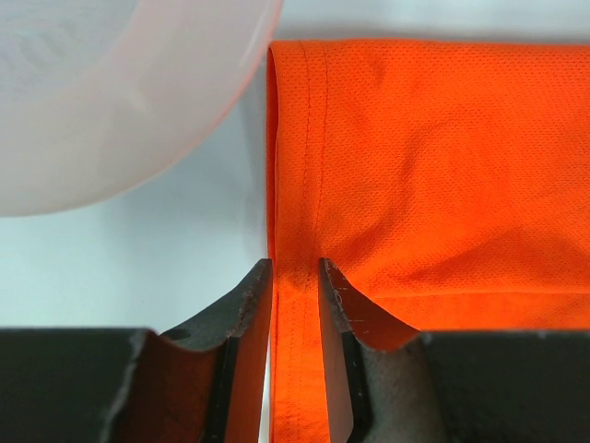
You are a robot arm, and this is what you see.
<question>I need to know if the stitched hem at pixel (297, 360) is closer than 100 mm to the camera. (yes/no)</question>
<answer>No.</answer>
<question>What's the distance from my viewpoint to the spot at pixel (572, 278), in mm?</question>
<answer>The depth is 174 mm.</answer>
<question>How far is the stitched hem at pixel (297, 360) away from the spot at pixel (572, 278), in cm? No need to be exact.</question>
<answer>It's about 15 cm.</answer>
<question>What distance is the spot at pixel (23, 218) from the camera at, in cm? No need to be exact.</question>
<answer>Estimated at 16 cm.</answer>
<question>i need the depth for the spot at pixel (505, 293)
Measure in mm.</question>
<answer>It's about 189 mm away.</answer>
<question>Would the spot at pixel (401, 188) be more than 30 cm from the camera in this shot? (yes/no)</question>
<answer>No.</answer>
